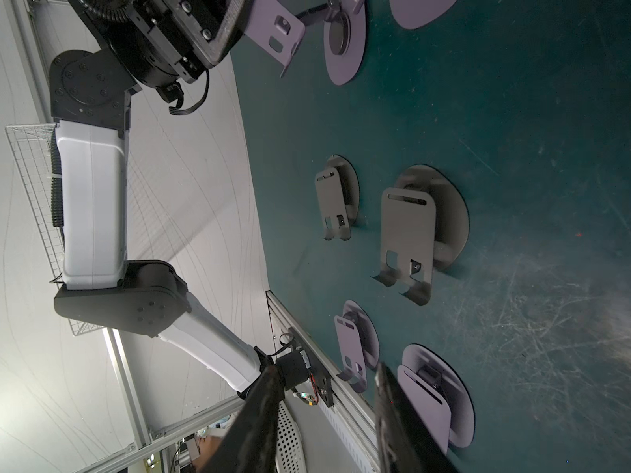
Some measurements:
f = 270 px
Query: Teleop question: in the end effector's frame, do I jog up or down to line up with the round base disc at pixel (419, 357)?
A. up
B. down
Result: B
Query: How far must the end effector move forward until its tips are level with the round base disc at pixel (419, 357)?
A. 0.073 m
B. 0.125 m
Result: B
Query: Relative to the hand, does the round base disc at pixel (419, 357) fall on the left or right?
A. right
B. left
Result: A
